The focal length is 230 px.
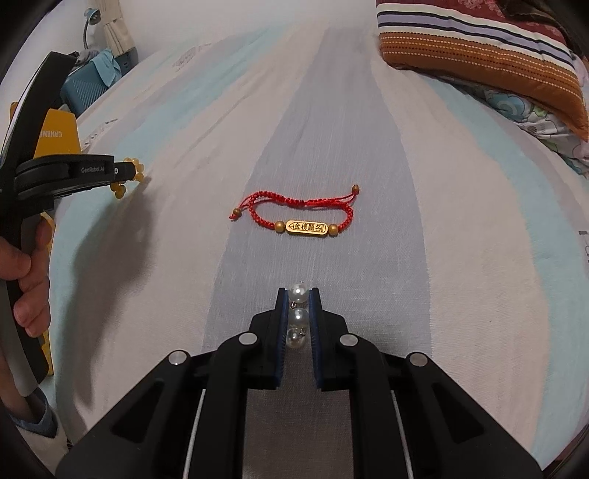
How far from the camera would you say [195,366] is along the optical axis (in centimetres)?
6.3

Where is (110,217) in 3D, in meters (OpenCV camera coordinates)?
(-0.211, -0.026, 0.185)

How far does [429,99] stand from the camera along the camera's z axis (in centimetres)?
32.9

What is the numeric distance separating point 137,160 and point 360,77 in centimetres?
43.6

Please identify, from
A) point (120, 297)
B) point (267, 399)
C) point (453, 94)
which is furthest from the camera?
point (453, 94)

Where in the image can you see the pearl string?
(297,317)

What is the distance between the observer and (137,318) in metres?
0.131

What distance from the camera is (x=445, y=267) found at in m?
0.144

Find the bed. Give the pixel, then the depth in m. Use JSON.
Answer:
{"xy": [423, 258], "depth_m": 0.149}

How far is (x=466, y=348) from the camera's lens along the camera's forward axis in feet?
0.366

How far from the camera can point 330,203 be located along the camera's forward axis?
0.170m

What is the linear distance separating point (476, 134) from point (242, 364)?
0.427 metres

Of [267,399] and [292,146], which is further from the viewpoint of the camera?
[292,146]

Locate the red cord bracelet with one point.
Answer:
(306, 217)

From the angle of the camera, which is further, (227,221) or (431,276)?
(227,221)

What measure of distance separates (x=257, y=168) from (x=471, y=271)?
0.678 ft

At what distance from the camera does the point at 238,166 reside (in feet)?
0.681

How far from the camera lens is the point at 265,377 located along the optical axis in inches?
2.36

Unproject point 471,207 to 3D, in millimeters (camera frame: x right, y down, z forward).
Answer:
(166, -32, 173)

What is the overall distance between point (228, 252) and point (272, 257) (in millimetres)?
34
